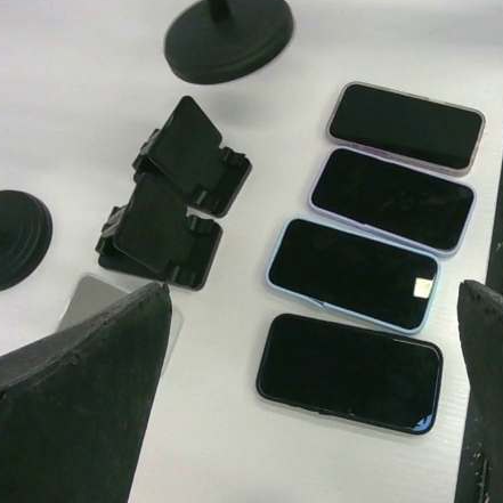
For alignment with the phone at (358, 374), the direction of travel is right.
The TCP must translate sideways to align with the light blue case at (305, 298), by 0.9 centimeters to the left.
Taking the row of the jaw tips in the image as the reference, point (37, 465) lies below it.
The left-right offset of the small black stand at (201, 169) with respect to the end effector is 10.8 centimeters to the left.
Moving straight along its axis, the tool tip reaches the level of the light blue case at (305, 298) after 15.4 centimeters.
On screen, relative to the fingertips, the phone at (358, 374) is lower.
